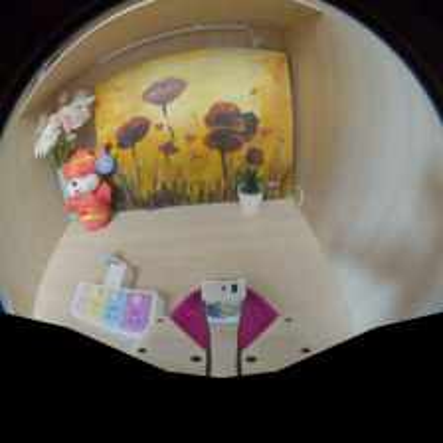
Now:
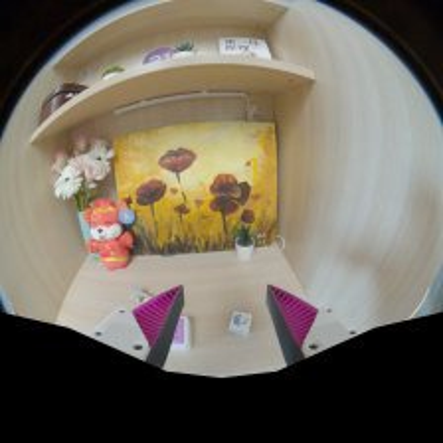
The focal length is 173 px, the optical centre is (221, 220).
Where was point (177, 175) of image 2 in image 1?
[163, 107]
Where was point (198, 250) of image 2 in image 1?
[191, 201]
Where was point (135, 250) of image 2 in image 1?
[116, 204]
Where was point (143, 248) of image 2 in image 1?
[125, 201]
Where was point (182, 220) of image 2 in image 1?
[170, 162]
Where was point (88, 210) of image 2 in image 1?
[66, 165]
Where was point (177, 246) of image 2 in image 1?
[163, 196]
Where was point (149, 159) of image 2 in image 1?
[131, 95]
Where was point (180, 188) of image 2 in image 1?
[167, 123]
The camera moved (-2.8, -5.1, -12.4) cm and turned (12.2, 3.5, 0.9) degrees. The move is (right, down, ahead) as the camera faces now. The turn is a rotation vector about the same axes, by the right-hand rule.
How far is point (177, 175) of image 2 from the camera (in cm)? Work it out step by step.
Same point in image 1: (163, 107)
Lens distortion: too large to triangulate
Estimated depth ≈ 47.3 cm
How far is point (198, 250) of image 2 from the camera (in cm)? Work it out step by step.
Same point in image 1: (191, 201)
Lens distortion: small
Corrected for the turn = (191, 201) rotated by (-12.2, -3.5, -0.9) degrees = (180, 239)
Disparity in x = 180 - 198 = -18 px
Pixels from centre = 180 - 221 = -41 px
Depth = (focal length × move right - pixels from centre × move ahead) / disparity = (173 × (-2.8) - (-41) × (-12.4)) / (-18) = (-484.4 - 508.4) / (-18) = -992.8 / (-18) = 55.2 cm
